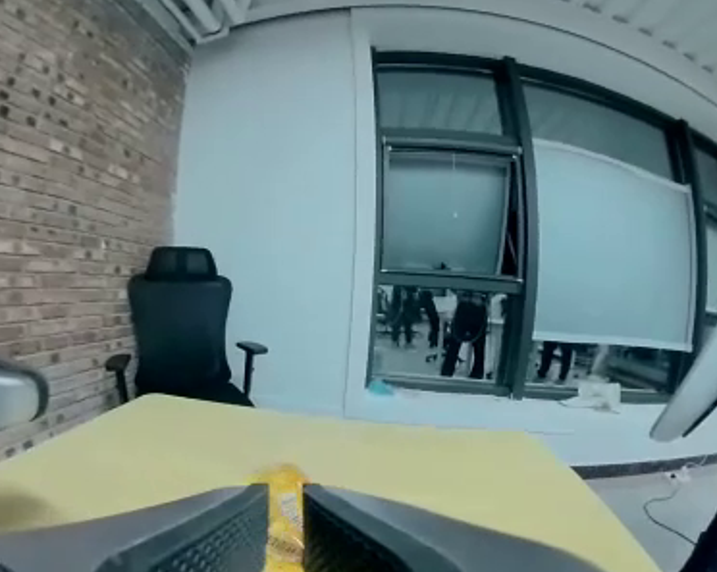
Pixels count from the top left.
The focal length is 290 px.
Input: Compare the depth of the surface at <340, 268> and the surface at <423, 438>. Which is farther? Format: JSON
Output: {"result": "surface at <340, 268>"}
Input: Work out how far the surface at <189, 120> is from the camera's viewpoint. Report lengths in centimeters. Format: JSON
Output: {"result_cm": 151}
Input: Figure out whether the surface at <278, 374> or the surface at <424, 249> is nearer the camera. Format: JSON
Output: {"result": "surface at <278, 374>"}
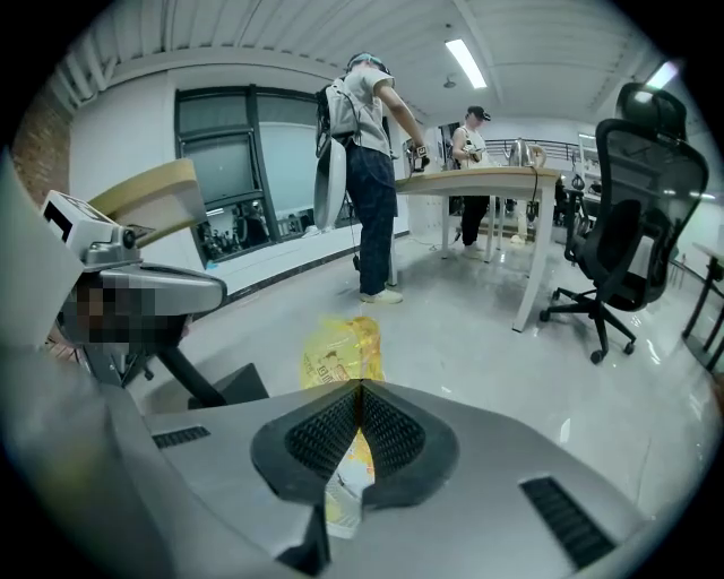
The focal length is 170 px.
Input: Compare the depth of the surface at <481, 360> and the surface at <468, 288>. Which is farther? Format: JSON
Output: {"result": "surface at <468, 288>"}
Input: Work out how far the surface at <380, 255> is from the camera's viewpoint. Report lengths in centimeters. Format: JSON
Output: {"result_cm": 97}
Input: Figure out whether the surface at <423, 204> or the surface at <292, 291> is nearer the camera. Format: JSON
Output: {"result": "surface at <292, 291>"}
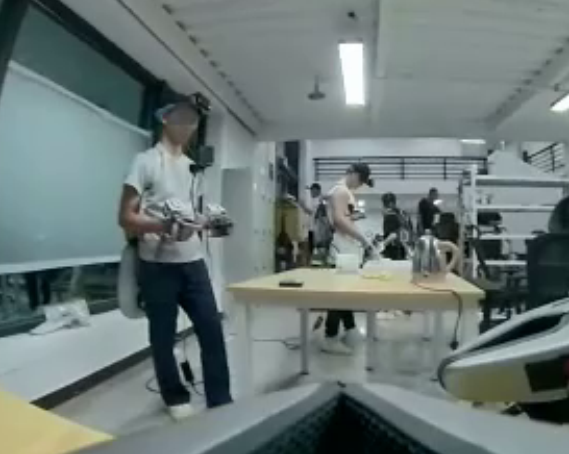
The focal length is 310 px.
Input: Compare the depth of the surface at <228, 311> and the surface at <401, 188>. Which is farther? Format: JSON
Output: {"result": "surface at <401, 188>"}
Input: Work out how far the surface at <207, 82> is from the camera's viewpoint. Report lengths in centimeters. Format: JSON
Output: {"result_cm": 339}
Input: Figure out whether the surface at <520, 82> or the surface at <65, 203> is nearer the camera. Format: JSON
Output: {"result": "surface at <65, 203>"}
